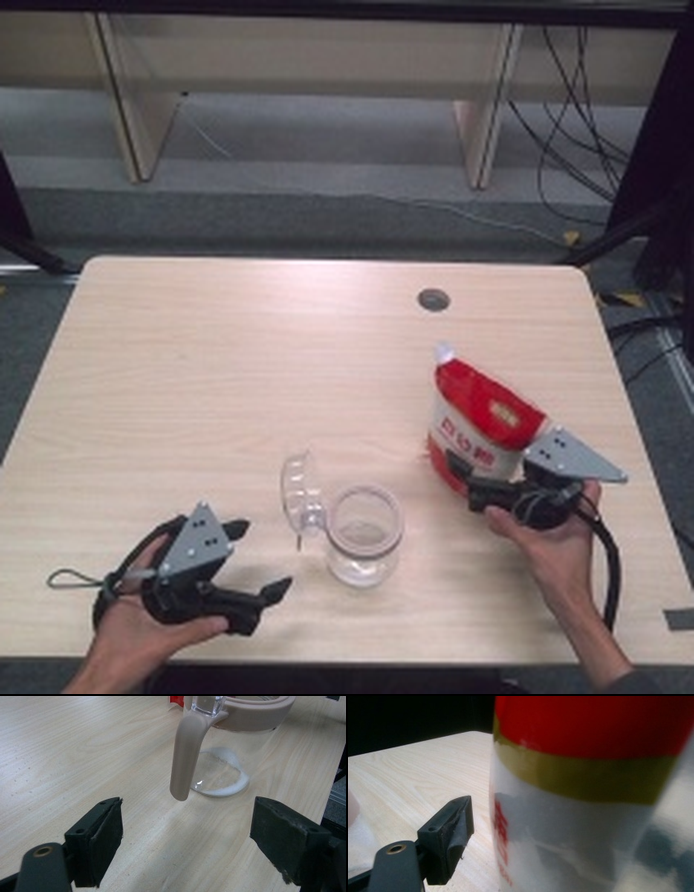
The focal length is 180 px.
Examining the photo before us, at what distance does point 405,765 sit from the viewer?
0.402 meters

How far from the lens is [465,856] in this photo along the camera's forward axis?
18.2 cm

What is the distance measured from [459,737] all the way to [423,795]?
14.25 inches

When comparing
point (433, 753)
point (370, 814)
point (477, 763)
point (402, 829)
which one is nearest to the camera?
point (402, 829)

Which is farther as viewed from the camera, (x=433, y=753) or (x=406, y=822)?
(x=433, y=753)

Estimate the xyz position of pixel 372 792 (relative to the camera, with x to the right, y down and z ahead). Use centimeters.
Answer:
(-25.6, -0.5, 30.5)

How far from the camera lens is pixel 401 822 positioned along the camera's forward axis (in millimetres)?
234

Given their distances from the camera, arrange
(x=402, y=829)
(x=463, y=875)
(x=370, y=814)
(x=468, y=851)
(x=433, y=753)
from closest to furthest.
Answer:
(x=463, y=875)
(x=468, y=851)
(x=402, y=829)
(x=370, y=814)
(x=433, y=753)

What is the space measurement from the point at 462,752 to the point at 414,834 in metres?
0.298

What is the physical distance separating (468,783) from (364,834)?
20.0 centimetres

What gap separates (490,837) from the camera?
8.00 inches

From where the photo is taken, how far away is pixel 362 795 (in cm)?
29.8

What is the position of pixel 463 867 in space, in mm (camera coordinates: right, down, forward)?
(-55, 70, 172)

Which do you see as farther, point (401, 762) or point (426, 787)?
point (401, 762)

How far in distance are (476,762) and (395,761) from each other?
0.197 m

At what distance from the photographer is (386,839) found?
8.17 inches

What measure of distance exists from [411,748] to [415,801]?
0.302 meters

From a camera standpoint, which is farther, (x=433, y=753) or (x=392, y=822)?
(x=433, y=753)

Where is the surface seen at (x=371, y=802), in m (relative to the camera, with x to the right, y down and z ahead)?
(-0.237, 0.013, 0.279)

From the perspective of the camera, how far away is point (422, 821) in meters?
0.233

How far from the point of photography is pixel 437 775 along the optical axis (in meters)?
0.357

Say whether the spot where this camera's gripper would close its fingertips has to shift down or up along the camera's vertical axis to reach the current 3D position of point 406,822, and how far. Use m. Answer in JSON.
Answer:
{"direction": "down", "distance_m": 0.028}

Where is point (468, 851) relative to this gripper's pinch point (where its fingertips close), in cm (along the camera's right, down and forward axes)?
(-6.4, 5.2, 7.5)

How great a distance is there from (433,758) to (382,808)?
0.201m

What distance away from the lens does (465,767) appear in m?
0.382

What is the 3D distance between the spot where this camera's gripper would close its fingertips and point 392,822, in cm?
22.0
